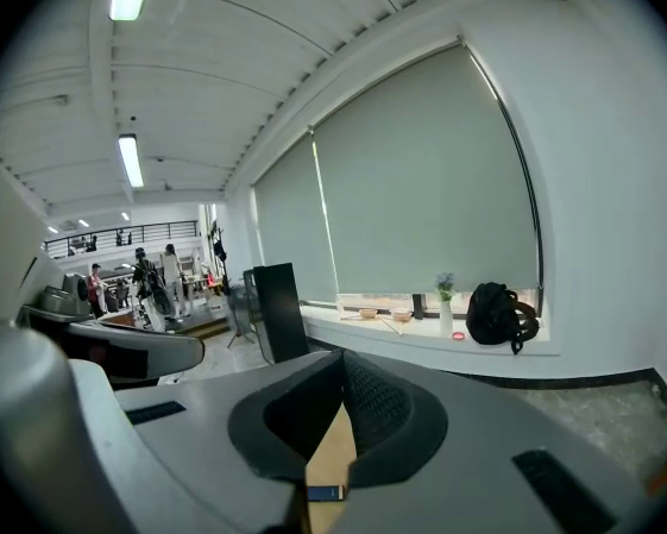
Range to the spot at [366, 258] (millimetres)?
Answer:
~1586 mm
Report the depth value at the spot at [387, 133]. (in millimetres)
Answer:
~1206 mm
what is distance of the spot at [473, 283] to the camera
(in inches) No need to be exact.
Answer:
~40 in
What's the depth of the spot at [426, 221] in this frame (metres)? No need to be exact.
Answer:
~1.17 m
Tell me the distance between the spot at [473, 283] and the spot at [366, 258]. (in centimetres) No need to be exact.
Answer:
~89 cm
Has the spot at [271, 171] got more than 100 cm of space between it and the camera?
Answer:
Yes
